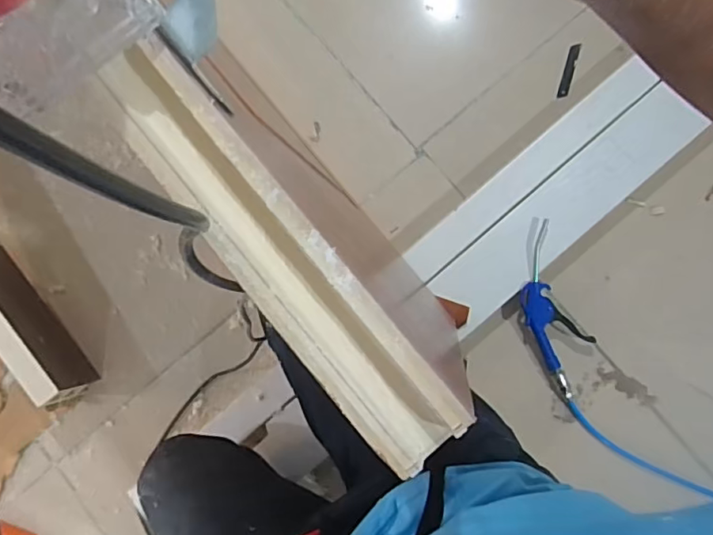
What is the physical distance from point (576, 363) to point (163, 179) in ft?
2.511

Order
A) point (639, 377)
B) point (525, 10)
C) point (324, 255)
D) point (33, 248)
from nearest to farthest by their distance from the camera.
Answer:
point (324, 255) → point (639, 377) → point (525, 10) → point (33, 248)

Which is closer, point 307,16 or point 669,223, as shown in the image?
point 669,223

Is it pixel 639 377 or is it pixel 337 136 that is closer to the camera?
pixel 639 377

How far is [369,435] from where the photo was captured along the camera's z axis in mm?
218

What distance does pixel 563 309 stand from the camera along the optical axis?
83.9cm

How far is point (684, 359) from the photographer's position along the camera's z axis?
2.582ft

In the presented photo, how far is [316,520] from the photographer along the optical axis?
1.931ft

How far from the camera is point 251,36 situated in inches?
37.55

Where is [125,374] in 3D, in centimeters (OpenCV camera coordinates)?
(-39.8, 18.7, 96.8)

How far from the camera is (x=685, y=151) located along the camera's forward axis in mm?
848

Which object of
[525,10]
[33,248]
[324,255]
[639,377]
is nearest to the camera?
[324,255]

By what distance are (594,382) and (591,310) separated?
0.117 metres

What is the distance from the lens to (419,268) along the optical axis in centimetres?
86.8

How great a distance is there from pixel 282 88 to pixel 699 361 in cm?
81.2

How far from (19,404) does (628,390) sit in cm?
103.4

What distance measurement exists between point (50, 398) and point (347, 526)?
545 millimetres

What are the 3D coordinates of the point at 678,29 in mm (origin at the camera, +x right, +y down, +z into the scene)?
(143, -106, 228)

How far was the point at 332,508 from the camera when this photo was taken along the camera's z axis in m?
0.582

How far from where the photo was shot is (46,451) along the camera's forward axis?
3.166ft

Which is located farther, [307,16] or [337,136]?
[307,16]

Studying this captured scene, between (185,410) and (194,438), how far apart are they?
176 millimetres

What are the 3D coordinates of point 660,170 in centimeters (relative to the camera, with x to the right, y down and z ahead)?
(51.2, -16.3, 86.4)
